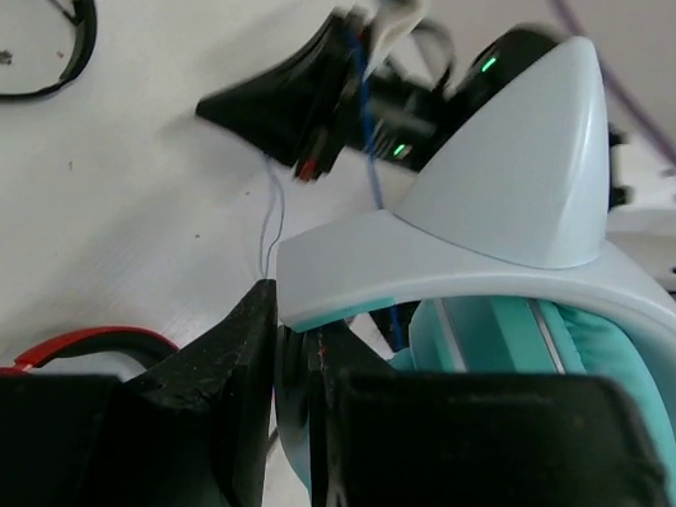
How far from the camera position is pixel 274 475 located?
0.468m

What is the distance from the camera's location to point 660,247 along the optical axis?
450mm

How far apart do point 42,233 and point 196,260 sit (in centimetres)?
12.7

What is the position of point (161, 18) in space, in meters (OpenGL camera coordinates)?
(-0.159, 0.211, -0.434)

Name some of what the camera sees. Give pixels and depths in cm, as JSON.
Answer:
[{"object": "headphones", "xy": [516, 249], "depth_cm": 10.7}, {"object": "white headband", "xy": [439, 261], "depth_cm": 10.8}]

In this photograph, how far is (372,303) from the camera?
4.20 inches

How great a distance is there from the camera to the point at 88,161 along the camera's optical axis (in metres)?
0.373

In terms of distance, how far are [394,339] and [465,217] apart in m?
0.487

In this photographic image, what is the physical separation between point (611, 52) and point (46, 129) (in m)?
0.670

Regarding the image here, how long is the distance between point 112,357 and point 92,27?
24.5 cm

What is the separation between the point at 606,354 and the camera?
4.48 inches

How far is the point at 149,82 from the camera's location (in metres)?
0.419

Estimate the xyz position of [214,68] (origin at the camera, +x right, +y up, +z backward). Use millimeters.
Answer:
(-120, 179, -473)

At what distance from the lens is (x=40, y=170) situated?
34.6 centimetres

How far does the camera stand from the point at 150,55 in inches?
16.63

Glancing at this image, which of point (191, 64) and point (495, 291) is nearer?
point (495, 291)

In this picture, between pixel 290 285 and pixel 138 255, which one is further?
pixel 138 255

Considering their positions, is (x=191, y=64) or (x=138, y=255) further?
(x=191, y=64)
